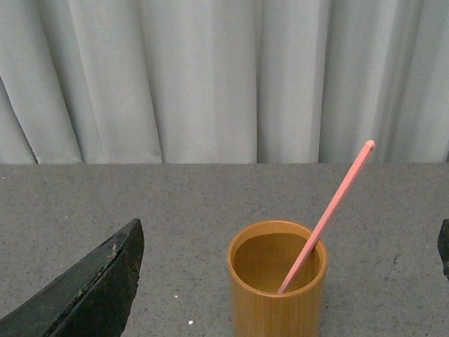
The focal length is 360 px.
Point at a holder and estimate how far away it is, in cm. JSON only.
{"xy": [276, 297], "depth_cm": 26.2}
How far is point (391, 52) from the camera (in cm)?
56.6
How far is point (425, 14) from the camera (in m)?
0.573
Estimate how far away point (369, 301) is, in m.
0.398
